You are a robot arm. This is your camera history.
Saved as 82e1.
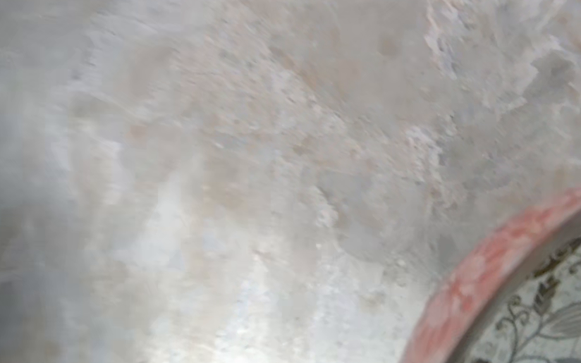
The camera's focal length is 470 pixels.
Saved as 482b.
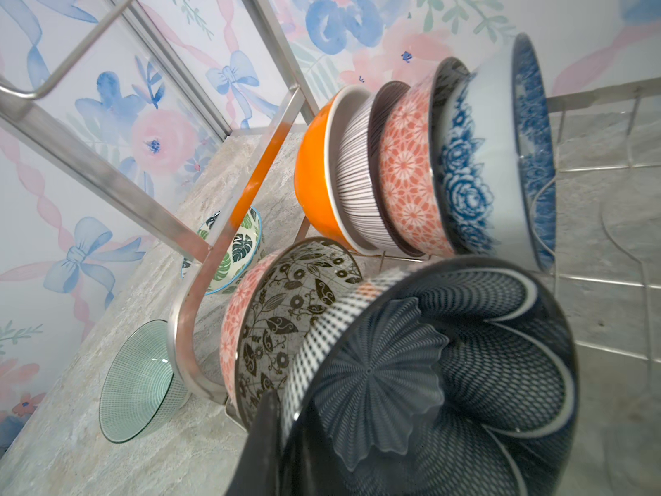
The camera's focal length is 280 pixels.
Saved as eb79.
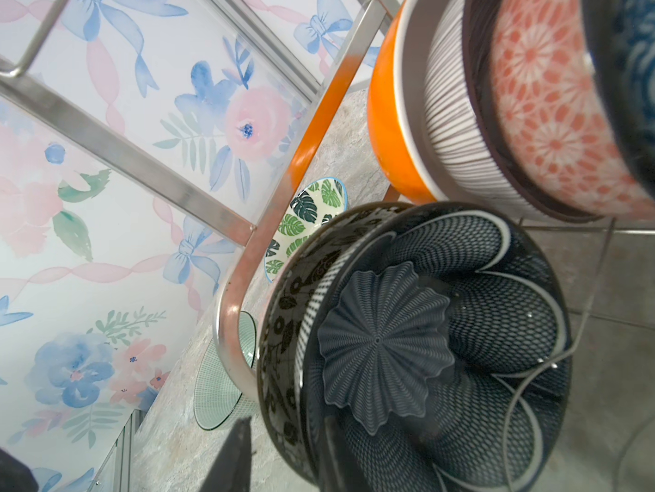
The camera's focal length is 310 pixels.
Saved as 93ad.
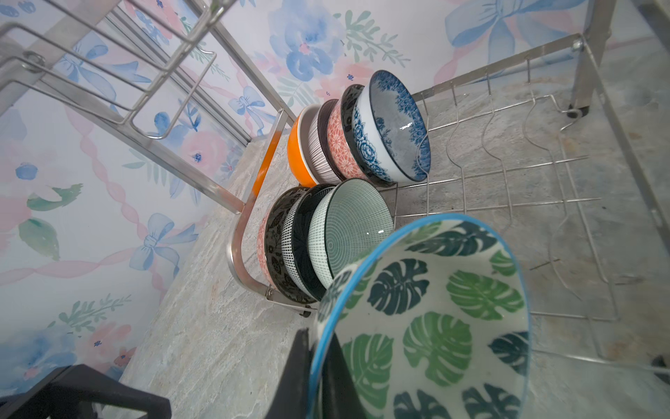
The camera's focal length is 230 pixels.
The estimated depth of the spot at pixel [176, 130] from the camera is 66.1 centimetres.
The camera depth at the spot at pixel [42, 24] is 46.6 centimetres.
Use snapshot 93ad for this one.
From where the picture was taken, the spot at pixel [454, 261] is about 11.8 centimetres away.
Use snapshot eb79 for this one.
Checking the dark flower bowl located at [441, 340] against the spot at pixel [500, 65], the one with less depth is the spot at pixel [500, 65].
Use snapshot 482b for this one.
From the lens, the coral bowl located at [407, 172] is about 15.6 centimetres away.
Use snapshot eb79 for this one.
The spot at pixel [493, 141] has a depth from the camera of 12.1 centimetres.
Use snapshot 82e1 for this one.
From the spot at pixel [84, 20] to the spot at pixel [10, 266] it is 9.0 centimetres.
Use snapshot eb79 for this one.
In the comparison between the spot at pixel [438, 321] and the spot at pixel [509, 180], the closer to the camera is the spot at pixel [509, 180].
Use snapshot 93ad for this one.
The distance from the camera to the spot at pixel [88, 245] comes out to 53.2 centimetres.
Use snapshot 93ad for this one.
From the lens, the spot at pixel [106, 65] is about 54.1 centimetres away.
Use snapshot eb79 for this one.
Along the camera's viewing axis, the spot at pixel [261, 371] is 10.8 centimetres out.
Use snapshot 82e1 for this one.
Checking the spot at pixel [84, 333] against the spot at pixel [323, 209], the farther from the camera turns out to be the spot at pixel [84, 333].
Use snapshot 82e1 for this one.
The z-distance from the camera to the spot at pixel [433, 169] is 16.1 centimetres.
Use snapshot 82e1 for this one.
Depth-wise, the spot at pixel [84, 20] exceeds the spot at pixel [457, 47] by 3.7 centimetres.
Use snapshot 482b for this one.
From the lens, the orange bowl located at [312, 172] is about 18.4 centimetres away.
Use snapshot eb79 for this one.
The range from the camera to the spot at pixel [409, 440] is 14.5 centimetres.
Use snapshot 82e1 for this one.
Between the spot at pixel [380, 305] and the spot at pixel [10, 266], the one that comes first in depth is the spot at pixel [380, 305].
